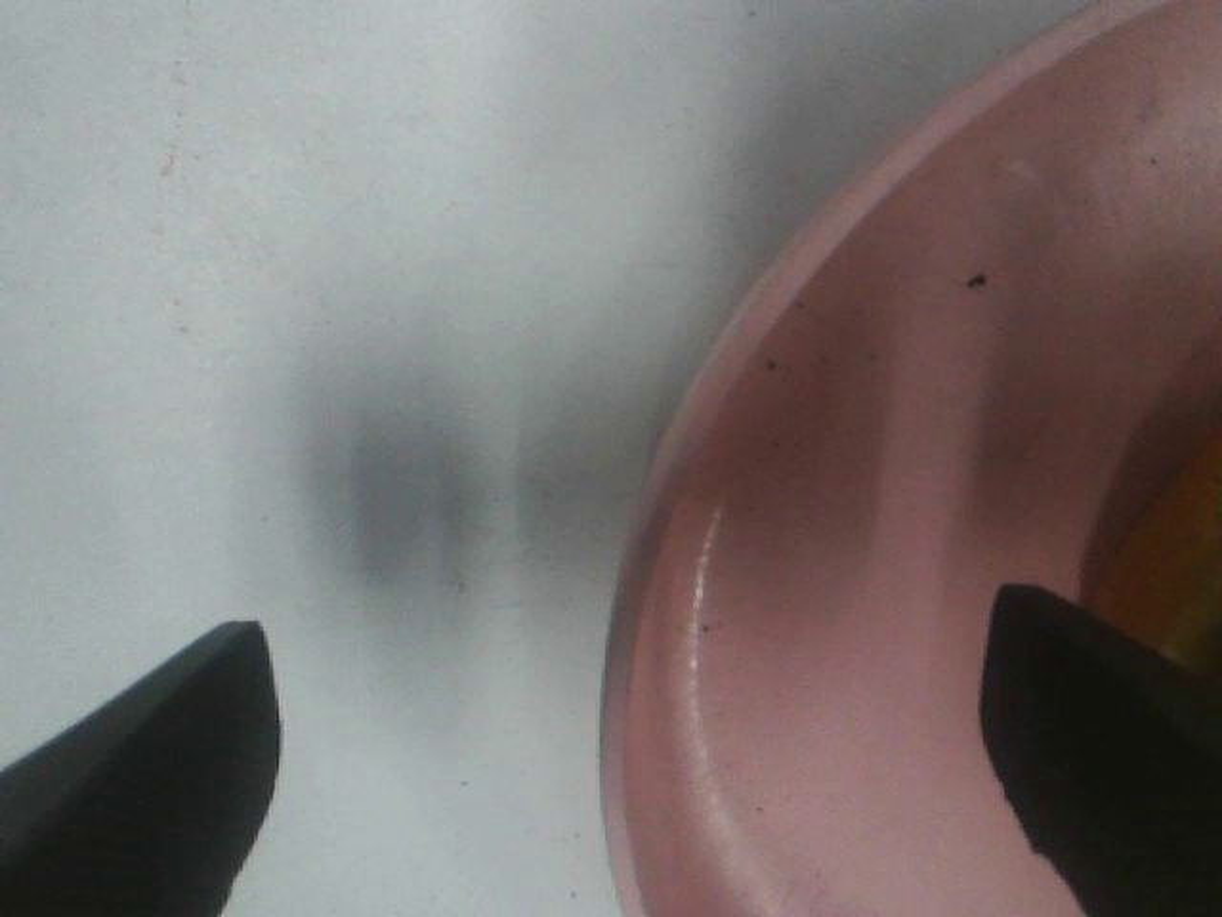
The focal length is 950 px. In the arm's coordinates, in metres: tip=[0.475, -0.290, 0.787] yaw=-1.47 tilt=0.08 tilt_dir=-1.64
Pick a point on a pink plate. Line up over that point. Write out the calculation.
Pink plate: pixel (961, 383)
Spot straight below the gripper: (590, 538)
Gap right in the image ≈ 0.052 m
Gap up in the image ≈ 0.029 m
Image right, in the arm's axes = (cos(yaw), sin(yaw)) = (cos(-1.47), sin(-1.47)) = (0.101, -0.995)
Image up, in the arm's axes = (-sin(yaw), cos(yaw)) = (0.995, 0.101)
Move = gap right · image right + gap up · image up = 0.052 · (0.101, -0.995) + 0.029 · (0.995, 0.101) = (0.034, -0.049) m
Goal = tip + move = (0.475, -0.290) + (0.034, -0.049) = (0.509, -0.339) m
Length of the move = √(0.034² + (-0.049)²) = 0.060 m
Lined up before the move (within 0.02 m)? 0.060 ≥ 0.02, so no
